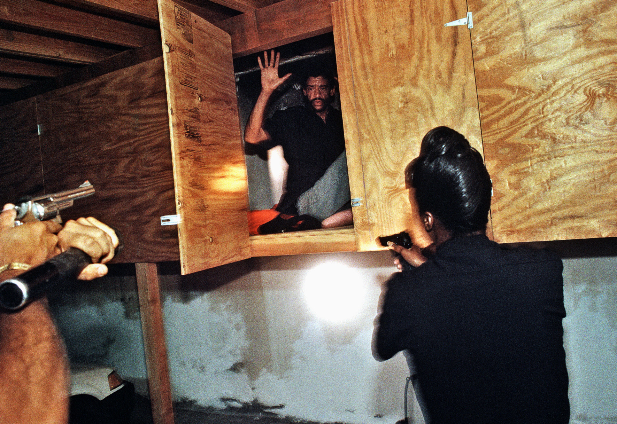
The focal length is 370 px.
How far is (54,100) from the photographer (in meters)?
2.84

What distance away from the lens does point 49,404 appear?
1.03 metres

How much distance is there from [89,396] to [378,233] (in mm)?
2709

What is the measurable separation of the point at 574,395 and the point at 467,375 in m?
1.98

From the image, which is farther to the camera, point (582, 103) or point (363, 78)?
point (363, 78)

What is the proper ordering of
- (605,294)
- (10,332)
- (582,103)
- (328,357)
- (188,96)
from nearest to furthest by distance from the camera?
(10,332) < (582,103) < (188,96) < (605,294) < (328,357)

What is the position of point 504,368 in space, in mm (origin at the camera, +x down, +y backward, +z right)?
(539, -1278, 676)

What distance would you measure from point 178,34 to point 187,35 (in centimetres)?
8

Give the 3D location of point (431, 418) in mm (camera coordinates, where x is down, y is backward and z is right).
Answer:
(756, -1355, 451)

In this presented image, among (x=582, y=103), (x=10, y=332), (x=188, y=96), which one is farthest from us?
(x=188, y=96)

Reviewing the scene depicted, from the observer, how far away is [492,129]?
186 cm

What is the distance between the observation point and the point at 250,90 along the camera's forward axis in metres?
3.15

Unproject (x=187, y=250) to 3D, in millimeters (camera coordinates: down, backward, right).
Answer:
(200, -1944, -636)

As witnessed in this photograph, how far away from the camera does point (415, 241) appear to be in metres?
2.03

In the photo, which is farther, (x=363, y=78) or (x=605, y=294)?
(x=605, y=294)

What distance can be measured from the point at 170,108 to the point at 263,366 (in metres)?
2.60

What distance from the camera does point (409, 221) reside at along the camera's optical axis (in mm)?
2036

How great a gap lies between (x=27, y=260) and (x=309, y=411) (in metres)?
2.96

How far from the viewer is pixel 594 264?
2.50m

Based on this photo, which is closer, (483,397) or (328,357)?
(483,397)

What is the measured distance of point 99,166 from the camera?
266 cm

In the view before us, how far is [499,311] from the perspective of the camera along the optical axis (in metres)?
1.29

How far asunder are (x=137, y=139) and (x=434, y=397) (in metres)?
2.28
